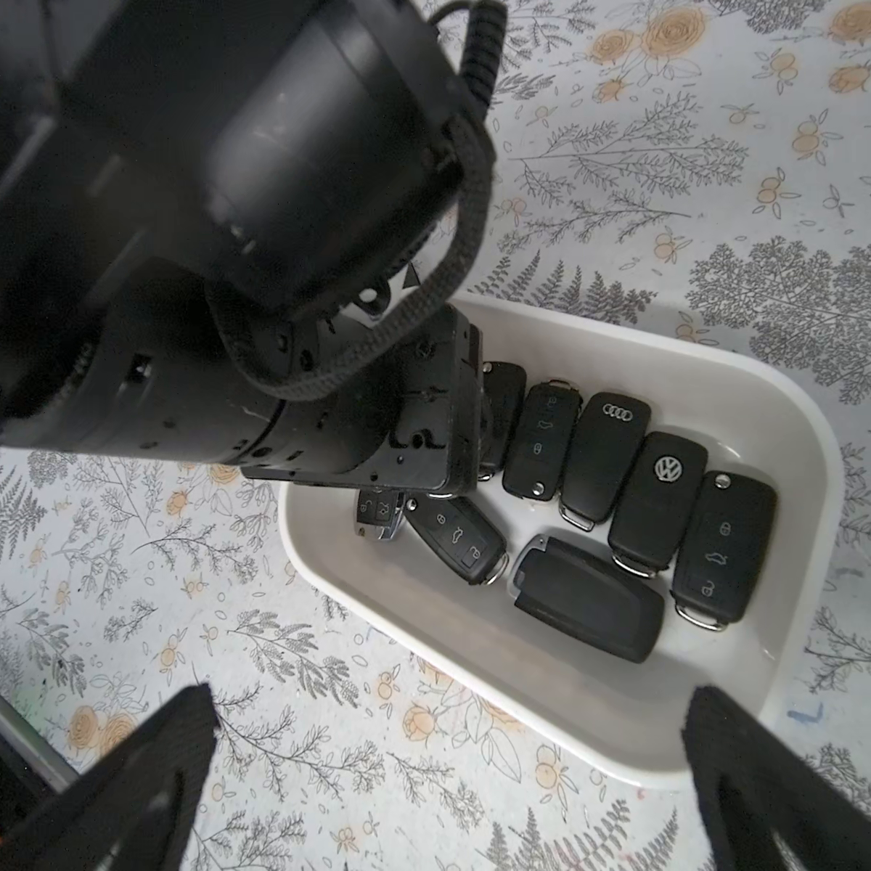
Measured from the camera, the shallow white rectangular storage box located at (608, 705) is 23.0 cm away.
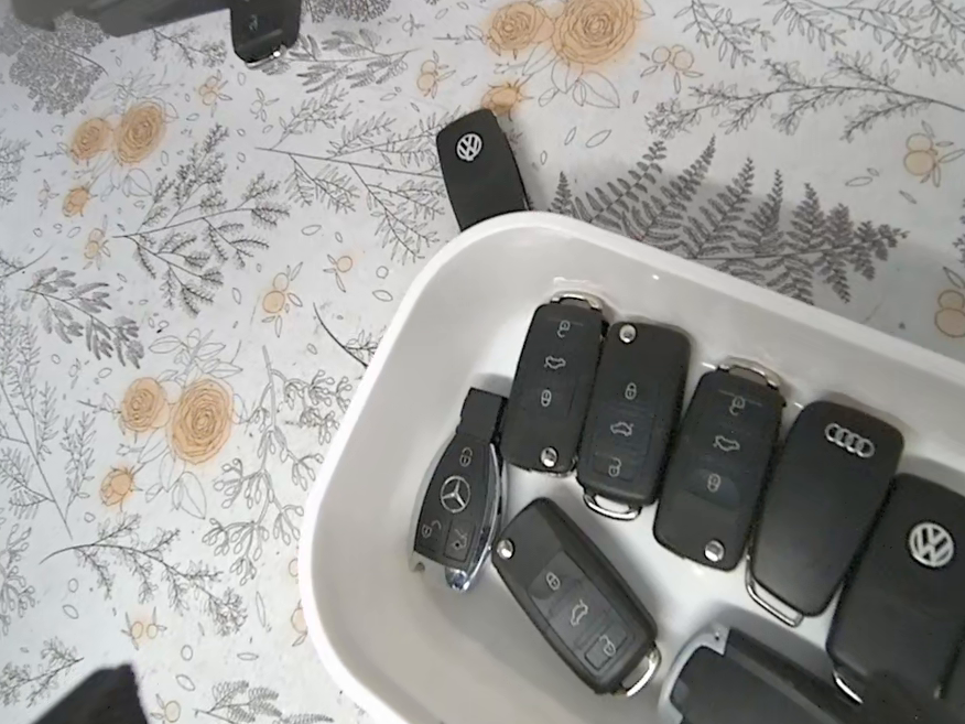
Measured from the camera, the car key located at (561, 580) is 27.0 cm away.
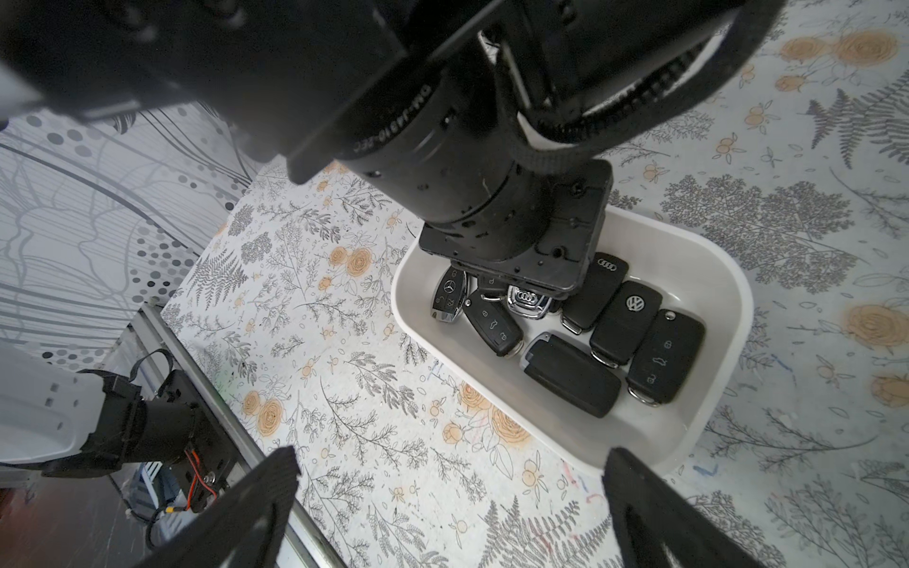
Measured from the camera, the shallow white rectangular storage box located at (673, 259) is 23.6 cm away.
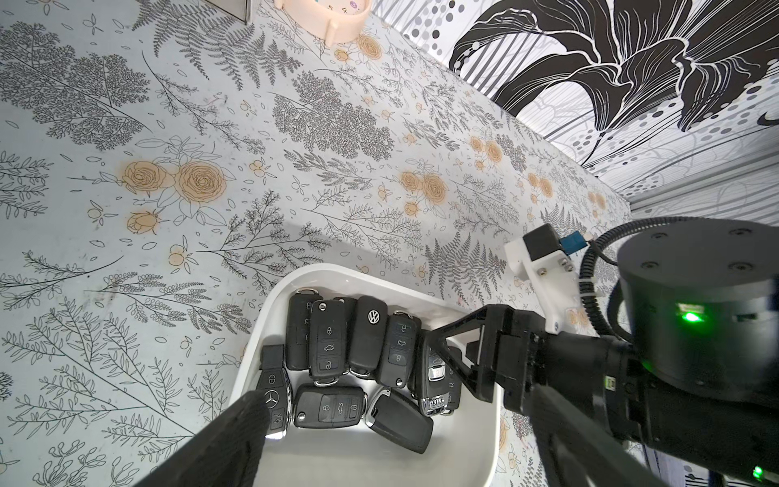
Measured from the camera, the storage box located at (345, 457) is 26.5 cm away.
